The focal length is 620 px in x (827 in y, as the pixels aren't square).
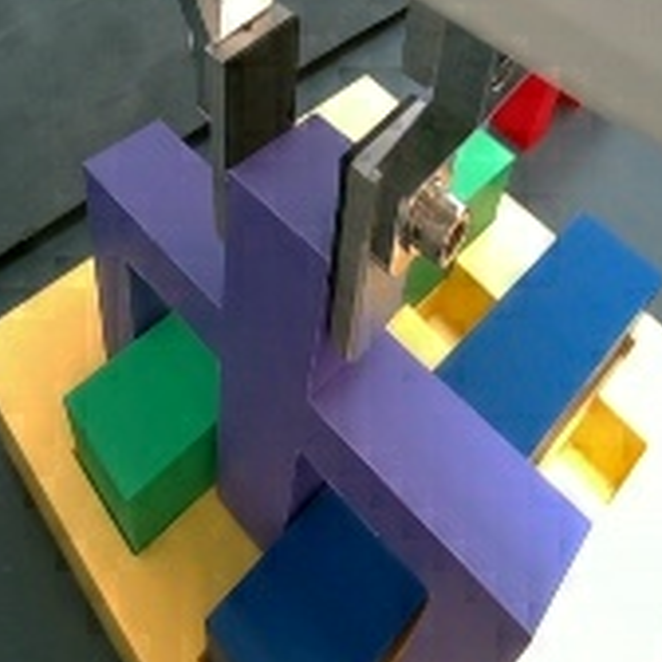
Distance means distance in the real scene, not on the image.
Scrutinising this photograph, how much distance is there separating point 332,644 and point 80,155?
26.3cm

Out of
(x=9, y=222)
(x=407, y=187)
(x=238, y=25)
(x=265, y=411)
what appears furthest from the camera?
(x=9, y=222)

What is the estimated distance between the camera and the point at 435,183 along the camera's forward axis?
0.116 metres

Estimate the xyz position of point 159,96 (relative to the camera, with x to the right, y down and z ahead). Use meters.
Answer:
(-0.102, -0.104, 0.365)

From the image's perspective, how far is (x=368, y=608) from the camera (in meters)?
0.167

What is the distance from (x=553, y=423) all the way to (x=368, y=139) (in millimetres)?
122

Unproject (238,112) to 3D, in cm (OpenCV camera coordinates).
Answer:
(-2.0, -3.6, 13.6)

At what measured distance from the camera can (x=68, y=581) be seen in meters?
0.236

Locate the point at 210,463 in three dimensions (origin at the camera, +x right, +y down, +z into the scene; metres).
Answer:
(-0.040, 0.033, 0.200)

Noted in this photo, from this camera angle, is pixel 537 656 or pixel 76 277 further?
pixel 76 277

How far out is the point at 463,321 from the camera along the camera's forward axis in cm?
29.1

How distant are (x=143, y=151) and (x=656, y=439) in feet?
0.669

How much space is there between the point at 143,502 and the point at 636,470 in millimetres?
178

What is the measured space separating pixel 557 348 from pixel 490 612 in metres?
0.109

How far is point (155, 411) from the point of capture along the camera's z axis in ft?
0.616

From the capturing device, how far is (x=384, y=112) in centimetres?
32.9

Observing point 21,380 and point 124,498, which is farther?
point 21,380

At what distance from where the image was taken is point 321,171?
143mm

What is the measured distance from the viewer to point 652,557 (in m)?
0.220

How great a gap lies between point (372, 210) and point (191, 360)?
0.104 meters

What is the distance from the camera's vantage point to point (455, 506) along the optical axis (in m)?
0.143

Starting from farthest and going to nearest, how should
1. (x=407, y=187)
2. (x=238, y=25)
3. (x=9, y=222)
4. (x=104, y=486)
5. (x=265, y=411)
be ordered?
1. (x=9, y=222)
2. (x=104, y=486)
3. (x=265, y=411)
4. (x=238, y=25)
5. (x=407, y=187)

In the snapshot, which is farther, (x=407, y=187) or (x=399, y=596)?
(x=399, y=596)
